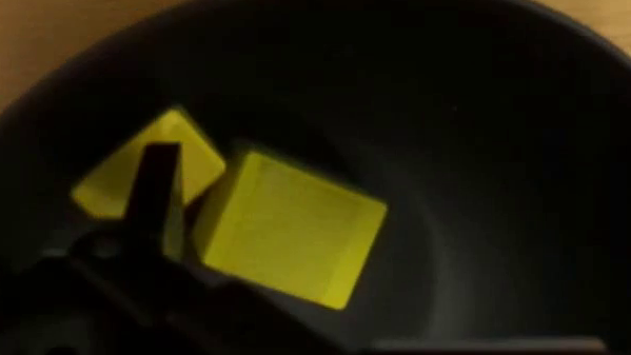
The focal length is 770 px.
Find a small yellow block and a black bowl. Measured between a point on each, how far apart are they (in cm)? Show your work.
Small yellow block: at (286, 228), depth ~ 17.7 cm
Black bowl: at (421, 83), depth ~ 17.6 cm
Gap in the image plane ~ 4.5 cm
Depth gap = 17.7 - 17.6 = 0.1 cm
Total distance = sqrt(gap in the image plane**2 + depth gap**2) = sqrt(4.5**2 + 0.1**2) = 4.5 cm
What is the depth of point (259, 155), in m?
0.17
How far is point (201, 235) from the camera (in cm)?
17.7
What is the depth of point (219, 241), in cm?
17.4
